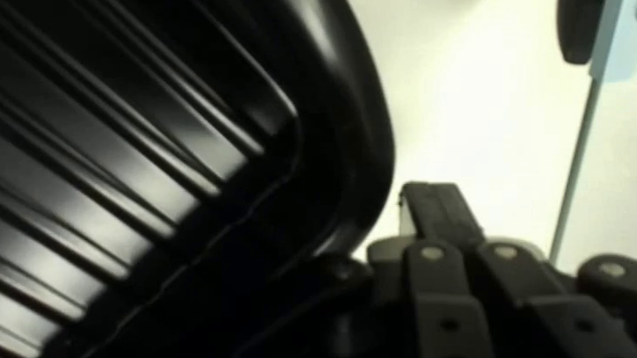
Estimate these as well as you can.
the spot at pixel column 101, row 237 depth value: 174 millimetres
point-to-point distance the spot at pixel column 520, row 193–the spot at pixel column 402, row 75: 66 millimetres
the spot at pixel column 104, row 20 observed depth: 148 millimetres
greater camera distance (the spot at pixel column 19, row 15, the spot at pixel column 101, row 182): The spot at pixel column 101, row 182
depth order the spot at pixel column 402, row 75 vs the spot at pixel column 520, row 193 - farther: The spot at pixel column 520, row 193
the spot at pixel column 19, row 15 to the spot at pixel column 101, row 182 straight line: 46 millimetres
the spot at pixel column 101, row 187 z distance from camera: 167 millimetres
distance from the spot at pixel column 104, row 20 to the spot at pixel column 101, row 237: 60 millimetres
